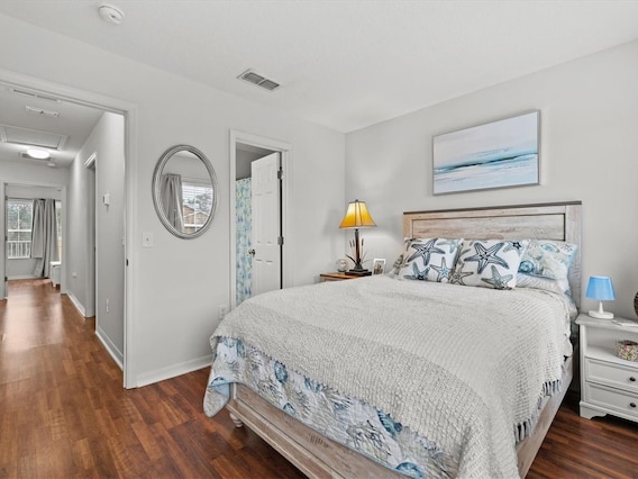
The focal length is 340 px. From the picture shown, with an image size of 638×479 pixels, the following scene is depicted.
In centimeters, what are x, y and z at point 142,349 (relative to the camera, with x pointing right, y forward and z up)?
(-135, 268, -84)

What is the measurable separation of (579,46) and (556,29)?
34 centimetres

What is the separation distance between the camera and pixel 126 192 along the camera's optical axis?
8.60 feet

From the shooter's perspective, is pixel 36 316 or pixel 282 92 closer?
pixel 282 92

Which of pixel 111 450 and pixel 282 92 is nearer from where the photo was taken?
pixel 111 450

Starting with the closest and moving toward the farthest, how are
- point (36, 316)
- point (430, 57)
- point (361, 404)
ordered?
point (361, 404)
point (430, 57)
point (36, 316)

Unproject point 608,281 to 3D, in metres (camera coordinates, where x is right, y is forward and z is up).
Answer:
(1.77, 2.04, -0.26)

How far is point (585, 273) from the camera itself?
7.85ft

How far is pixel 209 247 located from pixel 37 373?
5.51 feet

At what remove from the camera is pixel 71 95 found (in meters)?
2.34

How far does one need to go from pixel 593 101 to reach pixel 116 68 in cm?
344

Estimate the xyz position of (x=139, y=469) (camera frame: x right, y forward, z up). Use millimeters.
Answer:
(-864, 1692, -1110)

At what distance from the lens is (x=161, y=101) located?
9.05 feet

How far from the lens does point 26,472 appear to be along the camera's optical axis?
1.69m

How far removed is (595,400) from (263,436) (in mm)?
1992

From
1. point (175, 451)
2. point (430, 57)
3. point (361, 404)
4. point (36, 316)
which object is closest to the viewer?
point (361, 404)

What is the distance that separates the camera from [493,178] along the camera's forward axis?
287 cm

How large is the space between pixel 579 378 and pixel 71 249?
741 centimetres

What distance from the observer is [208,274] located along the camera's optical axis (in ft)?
9.97

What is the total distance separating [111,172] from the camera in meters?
3.55

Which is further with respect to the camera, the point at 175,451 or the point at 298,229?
the point at 298,229

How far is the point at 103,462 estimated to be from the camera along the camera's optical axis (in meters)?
1.75

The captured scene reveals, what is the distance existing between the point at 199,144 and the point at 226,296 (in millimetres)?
1352
